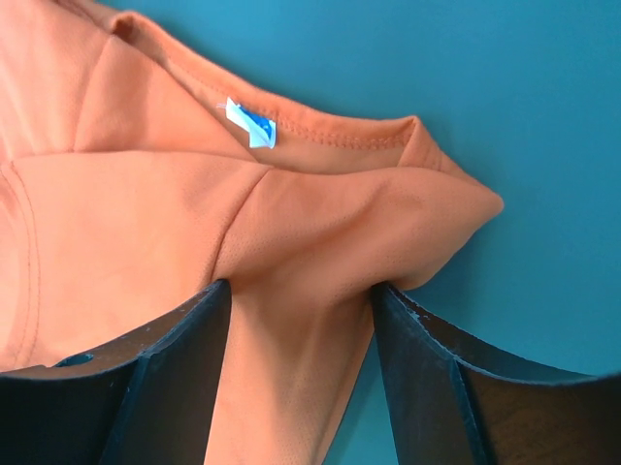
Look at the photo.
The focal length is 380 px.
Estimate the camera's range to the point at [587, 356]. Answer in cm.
13.0 centimeters
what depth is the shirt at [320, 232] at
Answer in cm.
13.5 centimeters
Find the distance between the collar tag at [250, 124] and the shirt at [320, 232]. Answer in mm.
55 millimeters
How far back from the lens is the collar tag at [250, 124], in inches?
6.0 inches
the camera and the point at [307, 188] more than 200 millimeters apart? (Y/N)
N
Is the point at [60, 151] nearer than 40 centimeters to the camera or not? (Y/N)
Y
